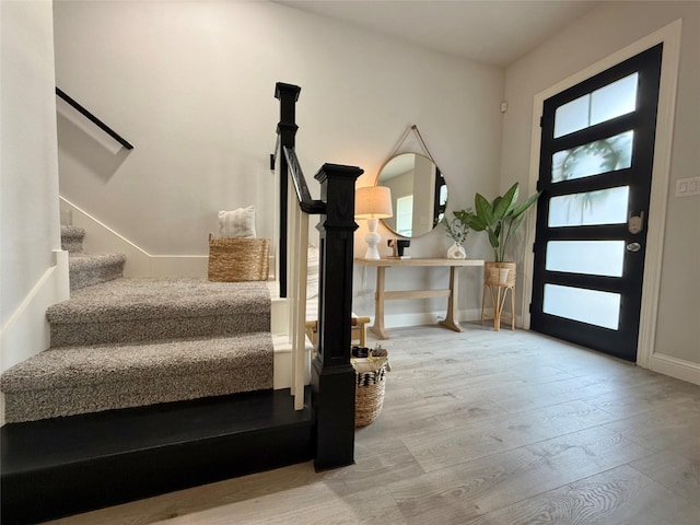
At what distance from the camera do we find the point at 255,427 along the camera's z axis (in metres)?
1.09

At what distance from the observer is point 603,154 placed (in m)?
2.49

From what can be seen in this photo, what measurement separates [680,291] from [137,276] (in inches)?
152

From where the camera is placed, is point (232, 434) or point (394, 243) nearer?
point (232, 434)

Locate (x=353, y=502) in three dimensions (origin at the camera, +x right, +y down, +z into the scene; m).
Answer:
(0.01, 0.80, 1.00)

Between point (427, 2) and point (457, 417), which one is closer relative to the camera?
point (457, 417)

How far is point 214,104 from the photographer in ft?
7.93

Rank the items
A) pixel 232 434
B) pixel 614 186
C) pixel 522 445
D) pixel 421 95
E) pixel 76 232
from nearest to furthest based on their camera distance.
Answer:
pixel 232 434 → pixel 522 445 → pixel 76 232 → pixel 614 186 → pixel 421 95

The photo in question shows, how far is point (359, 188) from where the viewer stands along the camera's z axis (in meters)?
2.75

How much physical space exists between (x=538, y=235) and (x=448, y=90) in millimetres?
1784

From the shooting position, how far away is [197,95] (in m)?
2.37

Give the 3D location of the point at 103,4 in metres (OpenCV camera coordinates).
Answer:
(-1.77, -1.85, 2.16)

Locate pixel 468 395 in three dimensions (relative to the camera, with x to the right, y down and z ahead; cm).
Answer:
(68, 76, 172)

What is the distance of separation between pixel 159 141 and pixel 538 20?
3.42m

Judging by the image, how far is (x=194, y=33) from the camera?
92.4 inches

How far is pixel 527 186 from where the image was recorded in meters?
3.14

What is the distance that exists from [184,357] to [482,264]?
2.72 m

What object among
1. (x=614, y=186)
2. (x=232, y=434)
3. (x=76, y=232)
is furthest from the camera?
(x=614, y=186)

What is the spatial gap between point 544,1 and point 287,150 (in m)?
2.69

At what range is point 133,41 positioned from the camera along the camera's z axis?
2.22 meters

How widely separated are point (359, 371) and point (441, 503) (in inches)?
21.4

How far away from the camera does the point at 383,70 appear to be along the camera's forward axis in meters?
2.94
